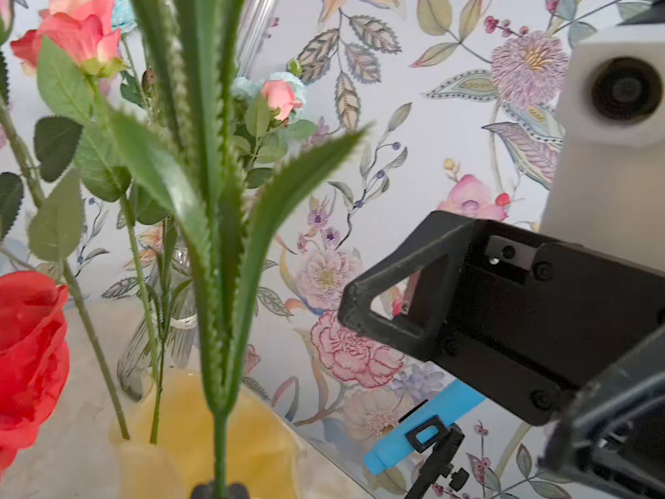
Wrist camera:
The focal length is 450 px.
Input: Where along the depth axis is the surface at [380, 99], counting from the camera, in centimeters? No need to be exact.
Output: 79
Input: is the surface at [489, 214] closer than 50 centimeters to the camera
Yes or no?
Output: No.
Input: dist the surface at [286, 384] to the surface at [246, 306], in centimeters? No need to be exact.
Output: 82
